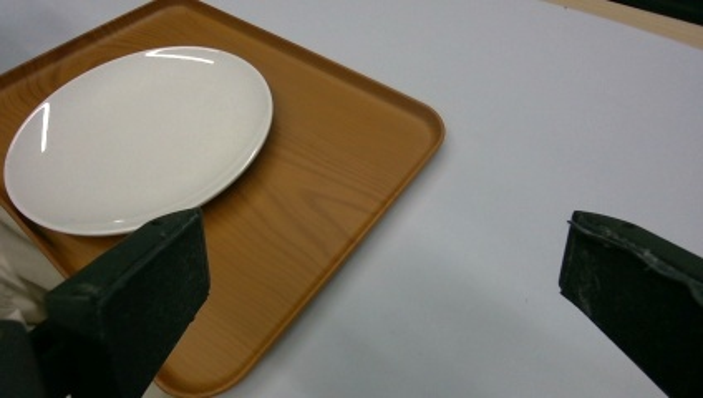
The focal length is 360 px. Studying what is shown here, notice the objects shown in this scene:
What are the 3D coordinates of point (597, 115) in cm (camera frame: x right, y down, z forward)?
(21.2, -7.2, 30.8)

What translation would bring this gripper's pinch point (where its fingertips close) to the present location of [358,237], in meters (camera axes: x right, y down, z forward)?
(-0.003, 0.020, 0.127)

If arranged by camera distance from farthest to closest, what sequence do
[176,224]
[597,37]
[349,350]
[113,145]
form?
[597,37] → [113,145] → [349,350] → [176,224]

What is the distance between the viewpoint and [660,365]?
0.066 meters

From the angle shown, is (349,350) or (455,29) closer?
(349,350)

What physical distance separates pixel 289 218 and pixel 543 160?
201mm

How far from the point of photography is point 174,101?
327 millimetres

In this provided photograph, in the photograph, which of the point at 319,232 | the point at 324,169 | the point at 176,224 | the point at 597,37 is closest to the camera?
the point at 176,224

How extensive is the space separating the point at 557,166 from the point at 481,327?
0.480 ft

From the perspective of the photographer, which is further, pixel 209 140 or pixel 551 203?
pixel 209 140

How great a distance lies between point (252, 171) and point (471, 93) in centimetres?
20.7

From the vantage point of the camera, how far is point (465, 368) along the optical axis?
0.661 feet

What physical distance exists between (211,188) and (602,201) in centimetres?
28.5

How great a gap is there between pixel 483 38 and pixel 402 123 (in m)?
0.160

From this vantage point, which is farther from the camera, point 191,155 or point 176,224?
point 191,155

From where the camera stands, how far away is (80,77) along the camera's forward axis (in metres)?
0.331

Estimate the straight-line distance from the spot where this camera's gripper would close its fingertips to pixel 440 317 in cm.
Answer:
13.2

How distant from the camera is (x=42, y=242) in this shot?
245mm

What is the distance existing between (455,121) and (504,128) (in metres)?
0.041

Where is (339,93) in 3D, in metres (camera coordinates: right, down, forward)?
(-0.011, -0.096, 0.330)

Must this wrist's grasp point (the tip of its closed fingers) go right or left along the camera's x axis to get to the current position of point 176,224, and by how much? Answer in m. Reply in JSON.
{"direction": "left", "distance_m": 0.047}

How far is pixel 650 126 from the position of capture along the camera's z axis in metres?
0.298

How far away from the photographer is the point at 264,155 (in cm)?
29.0

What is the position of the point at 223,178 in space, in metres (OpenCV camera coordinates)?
(-0.095, -0.015, 0.269)

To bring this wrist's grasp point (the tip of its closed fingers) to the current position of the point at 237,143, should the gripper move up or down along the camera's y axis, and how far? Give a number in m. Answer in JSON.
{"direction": "up", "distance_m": 0.051}

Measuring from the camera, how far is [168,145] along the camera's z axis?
0.978 feet

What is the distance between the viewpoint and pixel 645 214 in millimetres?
251
